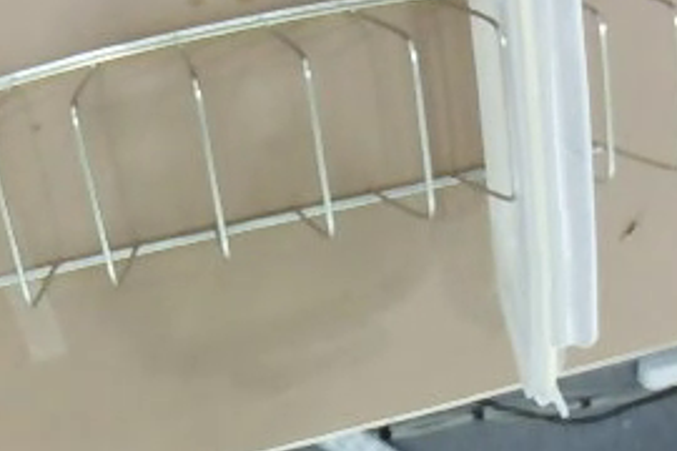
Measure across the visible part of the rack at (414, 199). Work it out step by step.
Actual span ≈ 10.8 cm
Edges: (175, 30), (226, 257)
Span in the image = sqrt((226 - 175)^2 + (257 - 30)^2) = 233 px
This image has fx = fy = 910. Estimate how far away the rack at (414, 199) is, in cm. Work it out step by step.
Depth = focal length * actual span / span in the image = 910 * 10.8 / 233 = 42.2 cm
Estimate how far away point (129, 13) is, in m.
0.383
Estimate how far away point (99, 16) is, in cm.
38.1
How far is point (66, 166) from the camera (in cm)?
40.2
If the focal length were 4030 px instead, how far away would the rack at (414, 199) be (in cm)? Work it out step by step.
Depth = focal length * actual span / span in the image = 4030 * 10.8 / 233 = 186.8 cm
